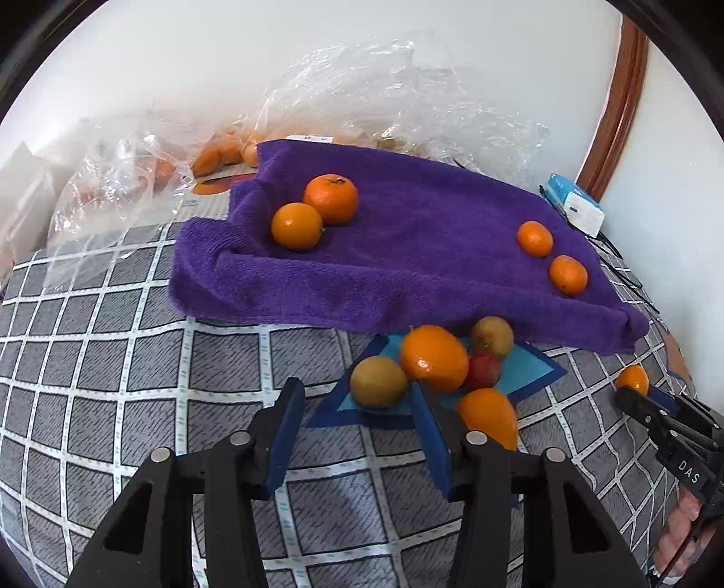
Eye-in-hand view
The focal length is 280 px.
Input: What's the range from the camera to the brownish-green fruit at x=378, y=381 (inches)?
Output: 4.6 inches.
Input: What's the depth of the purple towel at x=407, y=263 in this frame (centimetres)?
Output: 19.1 centimetres.
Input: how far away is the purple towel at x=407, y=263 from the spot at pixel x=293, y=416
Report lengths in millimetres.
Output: 134 millimetres.
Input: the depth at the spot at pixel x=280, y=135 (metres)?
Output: 0.271 metres.
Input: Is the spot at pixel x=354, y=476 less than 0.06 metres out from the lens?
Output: No.
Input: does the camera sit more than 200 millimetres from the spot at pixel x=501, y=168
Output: Yes.
